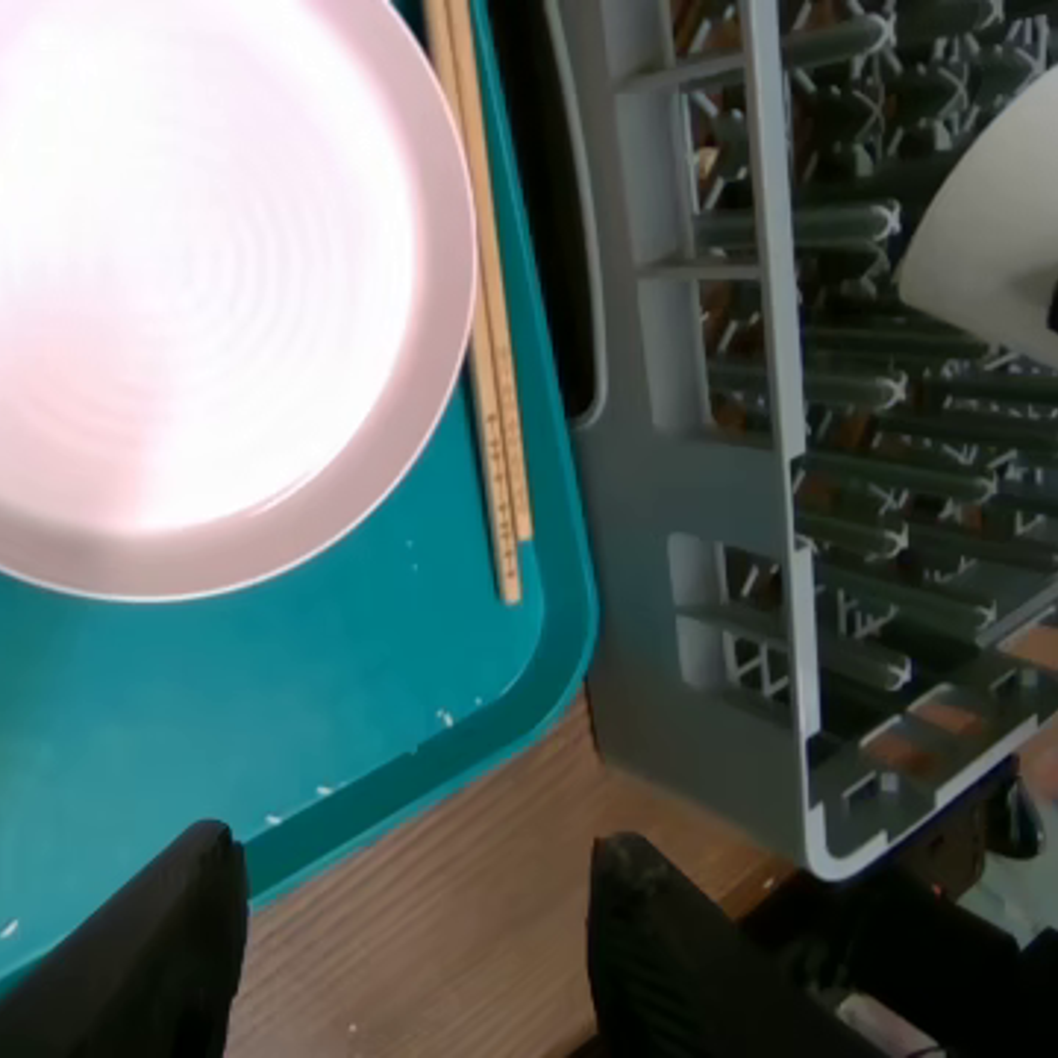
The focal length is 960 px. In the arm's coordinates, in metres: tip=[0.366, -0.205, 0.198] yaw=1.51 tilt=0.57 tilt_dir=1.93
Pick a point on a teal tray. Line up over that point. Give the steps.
Teal tray: at (22, 721)
Going straight down, the gripper lands at: (51, 507)
Offset right in the image: about -0.011 m
Offset up in the image: about -0.064 m
Image right, in the arm's axes = (cos(yaw), sin(yaw)) = (cos(1.51), sin(1.51)) = (0.061, 0.998)
Image up, in the arm's axes = (-sin(yaw), cos(yaw)) = (-0.998, 0.061)
Move = offset right * image right + offset up * image up = -0.011 * (0.061, 0.998) + (-0.064) * (-0.998, 0.061) = (0.063, -0.015) m
Goal = tip + move = (0.366, -0.205) + (0.063, -0.015) = (0.429, -0.220) m
Distance to move = sqrt(0.063^2 + (-0.015)^2) = 0.065 m
Lined up before moving (within 0.02 m)? 0.065 >= 0.02, so no
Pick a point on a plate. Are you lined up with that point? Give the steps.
Plate: at (113, 218)
Going straight down, the gripper lands at: (51, 507)
Offset right in the image: about 0.022 m
Offset up in the image: about 0.077 m
Image right, in the arm's axes = (cos(yaw), sin(yaw)) = (cos(1.51), sin(1.51)) = (0.061, 0.998)
Image up, in the arm's axes = (-sin(yaw), cos(yaw)) = (-0.998, 0.061)
Move = offset right * image right + offset up * image up = 0.022 * (0.061, 0.998) + 0.077 * (-0.998, 0.061) = (-0.076, 0.027) m
Goal = tip + move = (0.366, -0.205) + (-0.076, 0.027) = (0.290, -0.178) m
Distance to move = sqrt((-0.076)^2 + 0.027^2) = 0.081 m
Lined up (within 0.02 m)? 0.081 >= 0.02, so no
